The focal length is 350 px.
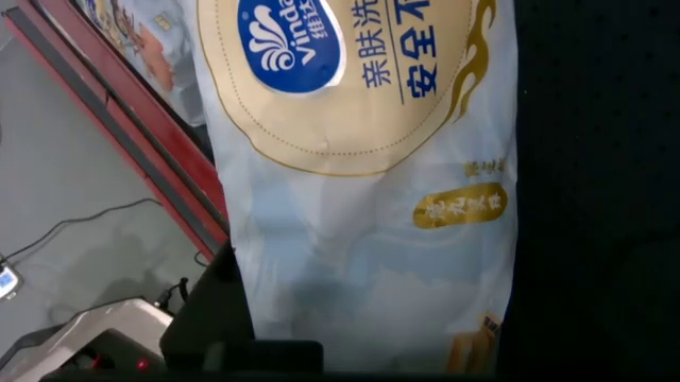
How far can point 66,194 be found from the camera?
1247mm

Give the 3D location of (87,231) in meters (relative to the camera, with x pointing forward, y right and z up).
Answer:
(1.226, -0.848, -0.133)

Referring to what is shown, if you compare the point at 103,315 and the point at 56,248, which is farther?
the point at 56,248

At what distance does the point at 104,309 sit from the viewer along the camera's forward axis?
3.144 feet

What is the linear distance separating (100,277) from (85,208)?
24.9cm

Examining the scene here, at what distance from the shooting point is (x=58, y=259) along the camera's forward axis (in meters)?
1.197

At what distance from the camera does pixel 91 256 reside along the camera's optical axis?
120.3 cm

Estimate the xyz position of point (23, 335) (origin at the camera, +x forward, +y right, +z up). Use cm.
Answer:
(110.9, -95.5, -44.0)

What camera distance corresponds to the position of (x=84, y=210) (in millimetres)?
1234

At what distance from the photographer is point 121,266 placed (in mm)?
1196

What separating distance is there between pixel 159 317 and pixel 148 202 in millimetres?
463

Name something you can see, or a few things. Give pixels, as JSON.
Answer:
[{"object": "held pack", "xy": [361, 212]}]

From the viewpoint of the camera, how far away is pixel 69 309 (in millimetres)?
1154

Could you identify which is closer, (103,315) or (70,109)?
(103,315)

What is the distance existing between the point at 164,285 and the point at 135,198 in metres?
0.327

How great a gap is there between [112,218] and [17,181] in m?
0.355

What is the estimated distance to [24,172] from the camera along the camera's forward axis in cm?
126.0
